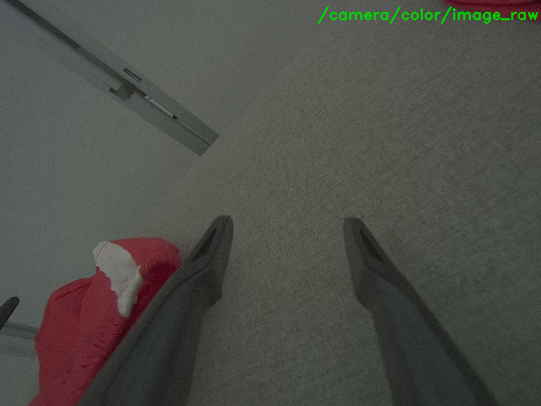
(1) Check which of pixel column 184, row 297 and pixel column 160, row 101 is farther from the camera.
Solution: pixel column 160, row 101
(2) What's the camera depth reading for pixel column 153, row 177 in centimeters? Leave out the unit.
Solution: 71.6
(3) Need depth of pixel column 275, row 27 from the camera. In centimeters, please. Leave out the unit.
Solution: 54.9
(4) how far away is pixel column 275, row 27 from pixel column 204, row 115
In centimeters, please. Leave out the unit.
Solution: 24.0
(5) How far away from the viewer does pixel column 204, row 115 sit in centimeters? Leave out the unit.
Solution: 64.3
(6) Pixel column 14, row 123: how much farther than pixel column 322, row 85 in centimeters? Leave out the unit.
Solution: 35.7
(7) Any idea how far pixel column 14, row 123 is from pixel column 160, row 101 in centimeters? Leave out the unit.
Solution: 30.5
